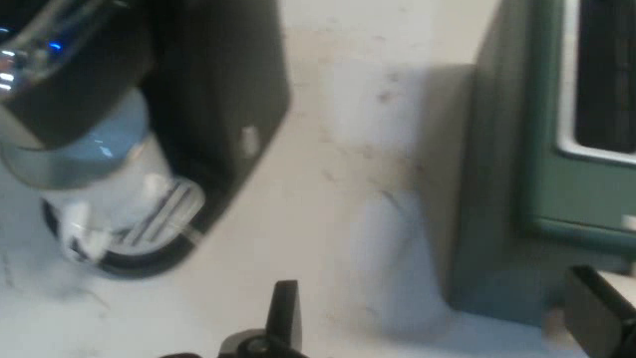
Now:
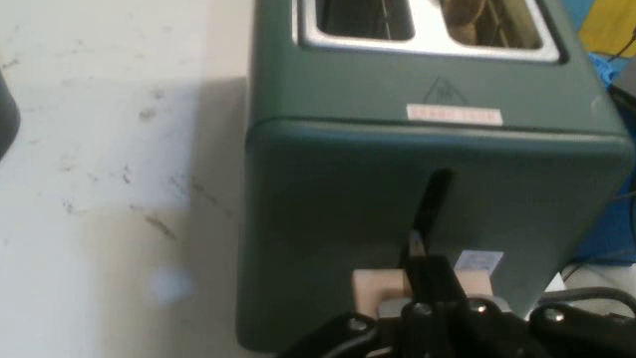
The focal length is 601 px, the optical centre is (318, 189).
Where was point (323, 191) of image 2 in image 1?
[555, 258]
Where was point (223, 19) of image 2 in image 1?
[452, 1]
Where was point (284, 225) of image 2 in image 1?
[518, 267]
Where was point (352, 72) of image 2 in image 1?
[595, 181]
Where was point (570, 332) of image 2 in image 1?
out of view
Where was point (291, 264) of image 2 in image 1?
[512, 283]
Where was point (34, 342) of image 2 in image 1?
[307, 276]
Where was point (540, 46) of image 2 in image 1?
out of view
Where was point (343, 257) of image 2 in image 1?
[552, 287]
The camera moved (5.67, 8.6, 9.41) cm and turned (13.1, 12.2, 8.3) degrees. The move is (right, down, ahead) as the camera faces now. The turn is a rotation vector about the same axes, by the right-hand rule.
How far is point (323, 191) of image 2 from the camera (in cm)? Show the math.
In image 1: (555, 258)
Lens distortion: small
Without the rotation = (555, 258) rotated by (-13.1, -12.2, -8.3) degrees = (441, 368)
Shift in y = 368 - 191 = 177 px
Pixels from centre = 368 - 189 = 179 px
Depth = (focal length · move down - pixels from centre · move ahead) / shift = (601 · 8.6 - 179 · 9.41) / 177 = (5168.6 - 1684.39) / 177 = 3484.21 / 177 = 19.7 cm
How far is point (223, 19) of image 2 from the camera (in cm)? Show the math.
In image 1: (452, 1)
Lens distortion: small
Without the rotation = (452, 1) rotated by (-13.1, -12.2, -8.3) degrees = (302, 139)
Shift in y = 139 - 19 = 120 px
Pixels from centre = 139 - 189 = -50 px
Depth = (focal length · move down - pixels from centre · move ahead) / shift = (601 · 8.6 - (-50) · 9.41) / 120 = (5168.6 - (-470.5)) / 120 = 5639.1 / 120 = 47.0 cm
